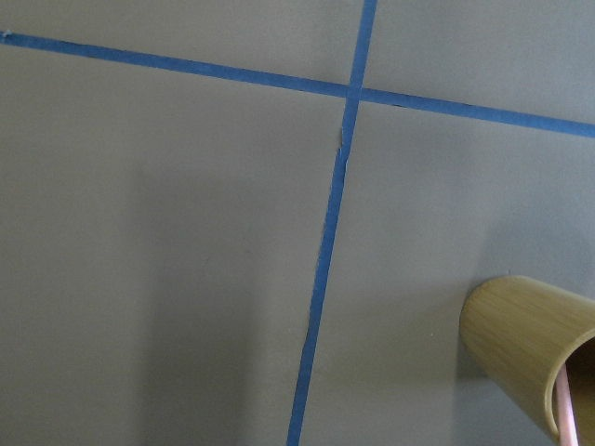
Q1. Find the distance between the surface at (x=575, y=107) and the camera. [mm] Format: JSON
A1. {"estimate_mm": 336}

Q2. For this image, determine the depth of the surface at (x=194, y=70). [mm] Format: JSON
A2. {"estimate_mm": 342}

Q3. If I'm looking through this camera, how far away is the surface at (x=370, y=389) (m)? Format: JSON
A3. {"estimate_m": 0.347}

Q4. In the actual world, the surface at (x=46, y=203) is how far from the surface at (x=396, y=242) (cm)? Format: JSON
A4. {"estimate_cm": 28.5}

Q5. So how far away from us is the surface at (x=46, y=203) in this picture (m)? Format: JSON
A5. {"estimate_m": 0.348}

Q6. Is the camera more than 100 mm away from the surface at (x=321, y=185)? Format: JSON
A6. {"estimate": true}

